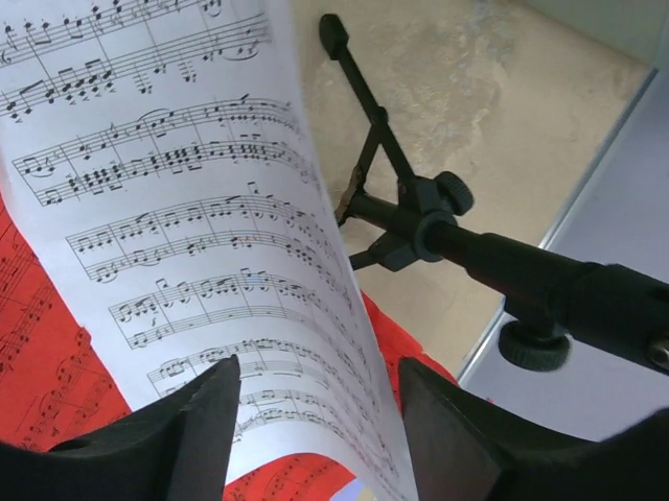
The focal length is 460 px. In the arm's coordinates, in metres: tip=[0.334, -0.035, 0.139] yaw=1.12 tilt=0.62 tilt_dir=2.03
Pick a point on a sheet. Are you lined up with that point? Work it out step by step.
Sheet: pixel (131, 101)
Where the gripper would land if lowered vertically: (247, 287)
Gap right in the image ~ -0.046 m
Gap up in the image ~ 0.086 m
Image right, in the arm's axes = (cos(yaw), sin(yaw)) = (cos(1.12), sin(1.12)) = (0.436, 0.900)
Image up, in the arm's axes = (-sin(yaw), cos(yaw)) = (-0.900, 0.436)
Move = gap right * image right + gap up * image up = -0.046 * (0.436, 0.900) + 0.086 * (-0.900, 0.436) = (-0.097, -0.004) m
Goal = tip + move = (0.334, -0.035) + (-0.097, -0.004) = (0.237, -0.039) m
Length of the move = sqrt((-0.097)**2 + (-0.004)**2) = 0.097 m
Lined up (within 0.02 m)? 0.097 >= 0.02, so no
